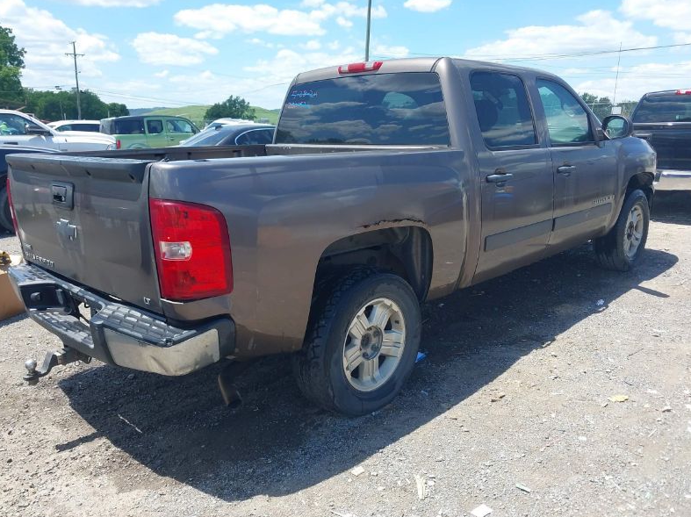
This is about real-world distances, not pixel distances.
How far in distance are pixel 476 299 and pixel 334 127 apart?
215 cm

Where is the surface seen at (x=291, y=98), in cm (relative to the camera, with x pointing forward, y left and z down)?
(493, 46, -136)

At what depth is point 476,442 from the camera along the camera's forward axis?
122 inches

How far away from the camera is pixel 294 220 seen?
2.77m

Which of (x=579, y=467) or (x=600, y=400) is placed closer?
(x=579, y=467)

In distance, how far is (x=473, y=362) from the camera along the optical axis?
4.07 meters

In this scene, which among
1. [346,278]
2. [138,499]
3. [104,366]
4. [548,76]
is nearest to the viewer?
[138,499]

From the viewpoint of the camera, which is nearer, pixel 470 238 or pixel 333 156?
pixel 333 156

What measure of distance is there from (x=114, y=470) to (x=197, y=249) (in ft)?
4.26

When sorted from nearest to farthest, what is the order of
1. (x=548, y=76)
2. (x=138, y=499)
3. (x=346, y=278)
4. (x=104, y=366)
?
(x=138, y=499), (x=346, y=278), (x=104, y=366), (x=548, y=76)

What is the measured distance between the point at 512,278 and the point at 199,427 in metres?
3.87

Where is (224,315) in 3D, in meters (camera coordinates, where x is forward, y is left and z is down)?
(2.66, 0.56, 0.26)

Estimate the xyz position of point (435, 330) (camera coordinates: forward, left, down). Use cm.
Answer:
(470, -74, 59)

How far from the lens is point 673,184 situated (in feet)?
30.0

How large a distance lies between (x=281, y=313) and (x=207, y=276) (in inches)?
17.8

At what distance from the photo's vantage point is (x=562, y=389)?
12.0 ft

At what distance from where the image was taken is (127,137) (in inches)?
707

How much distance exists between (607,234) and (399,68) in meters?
3.14

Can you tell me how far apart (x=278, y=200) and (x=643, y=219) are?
5.04m

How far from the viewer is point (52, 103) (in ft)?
249

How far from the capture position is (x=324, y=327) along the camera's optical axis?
10.0 feet

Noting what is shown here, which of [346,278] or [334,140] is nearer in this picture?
[346,278]

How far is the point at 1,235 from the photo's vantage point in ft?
29.3
